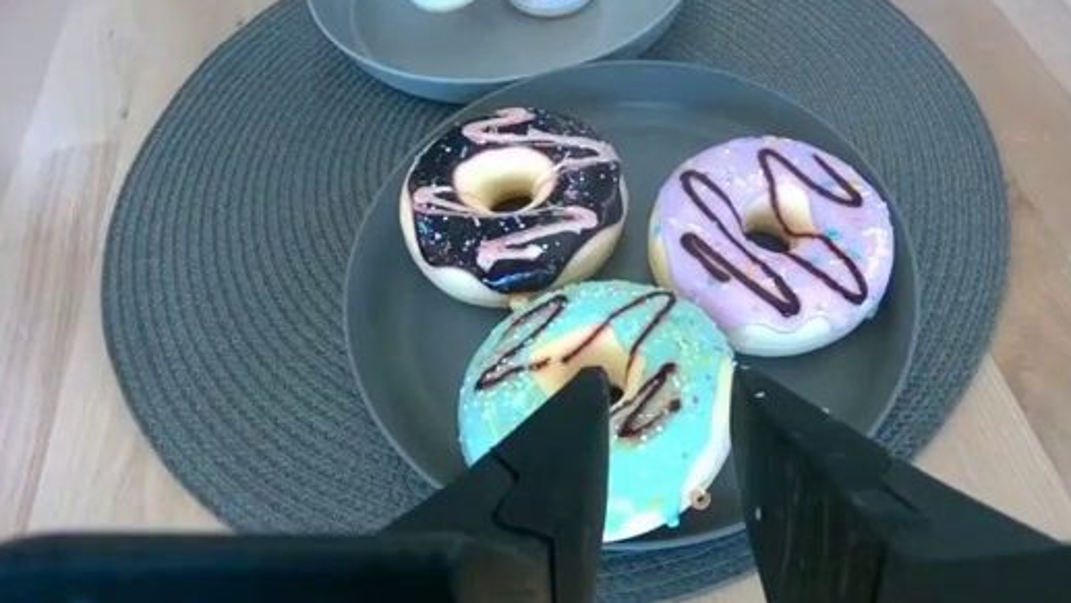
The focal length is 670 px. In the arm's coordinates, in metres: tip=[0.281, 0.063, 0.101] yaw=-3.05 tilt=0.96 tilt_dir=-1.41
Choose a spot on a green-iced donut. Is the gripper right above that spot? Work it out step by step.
Green-iced donut: pixel (655, 456)
Spot straight below the gripper: (678, 545)
Error right in the picture ≈ -0.004 m
Error up in the picture ≈ 0.017 m
Picture right, in the arm's axes = (cos(yaw), sin(yaw)) = (cos(-3.05), sin(-3.05)) = (-0.996, -0.091)
Picture up, in the arm's axes = (-sin(yaw), cos(yaw)) = (0.091, -0.996)
Move = error right × picture right + error up × picture up = -0.004 × (-0.996, -0.091) + 0.017 × (0.091, -0.996) = (0.006, -0.017) m
New position = tip + move = (0.281, 0.063) + (0.006, -0.017) = (0.287, 0.046) m
Length of the move = √(0.006² + (-0.017)²) = 0.018 m
Lined up (within 0.02 m)? 0.018 < 0.02, so yes
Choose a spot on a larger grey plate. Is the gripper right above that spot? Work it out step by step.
Larger grey plate: pixel (893, 342)
Spot straight below the gripper: (678, 545)
Error right in the picture ≈ 0.072 m
Error up in the picture ≈ 0.064 m
Picture right, in the arm's axes = (cos(yaw), sin(yaw)) = (cos(-3.05), sin(-3.05)) = (-0.996, -0.091)
Picture up, in the arm's axes = (-sin(yaw), cos(yaw)) = (0.091, -0.996)
Move = error right × picture right + error up × picture up = 0.072 × (-0.996, -0.091) + 0.064 × (0.091, -0.996) = (-0.066, -0.070) m
New position = tip + move = (0.281, 0.063) + (-0.066, -0.070) = (0.215, -0.007) m
Length of the move = √((-0.066)² + (-0.070)²) = 0.096 m
Lined up (within 0.02 m)? 0.096 ≥ 0.02, so no
